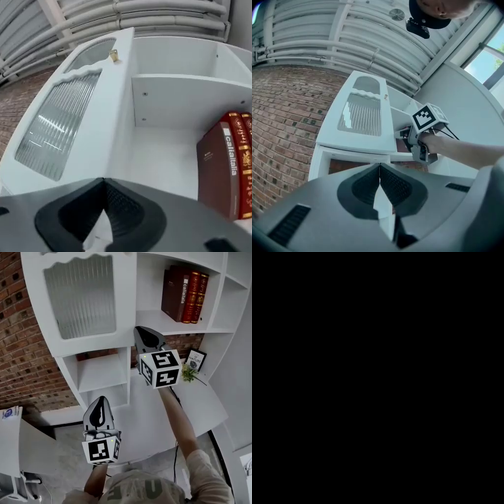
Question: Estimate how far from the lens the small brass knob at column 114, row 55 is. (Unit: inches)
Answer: Estimated at 9.2 in.

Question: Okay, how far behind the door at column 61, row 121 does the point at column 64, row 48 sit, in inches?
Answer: Around 32.9 in deeper.

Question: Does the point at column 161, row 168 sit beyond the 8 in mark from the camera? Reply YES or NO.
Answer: YES

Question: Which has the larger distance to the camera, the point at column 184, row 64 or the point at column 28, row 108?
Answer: It would be the point at column 184, row 64.

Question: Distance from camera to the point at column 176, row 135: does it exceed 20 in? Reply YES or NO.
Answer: NO

